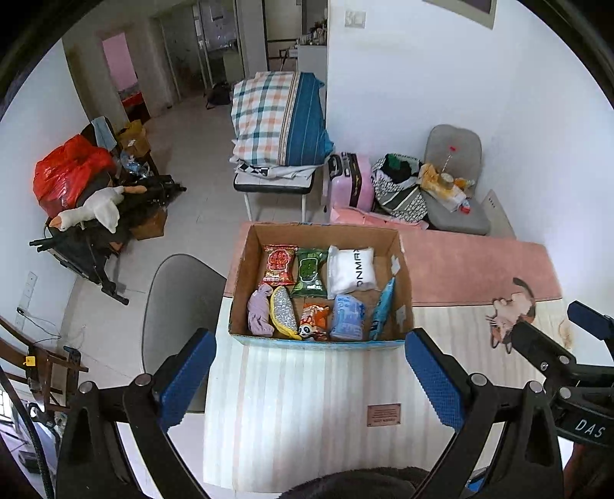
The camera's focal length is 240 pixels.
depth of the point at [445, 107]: 33.1 in
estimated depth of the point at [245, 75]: 106.7 in
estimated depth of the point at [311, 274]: 19.8 in
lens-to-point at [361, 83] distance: 33.3 in
